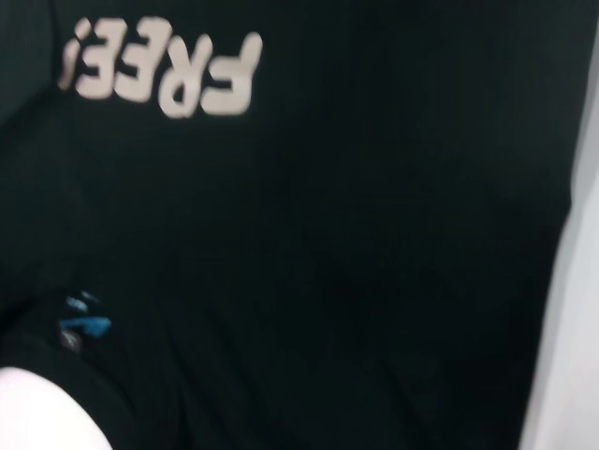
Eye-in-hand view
lens-to-lettering at (x=171, y=97) distance (cm): 34.8
the surface at (x=374, y=150) z-depth (cm): 27.1
lens-to-surface at (x=178, y=48) distance (cm): 35.3
nearest pick (the surface at (x=21, y=177), the surface at (x=242, y=65)): surface at (x=242, y=65)
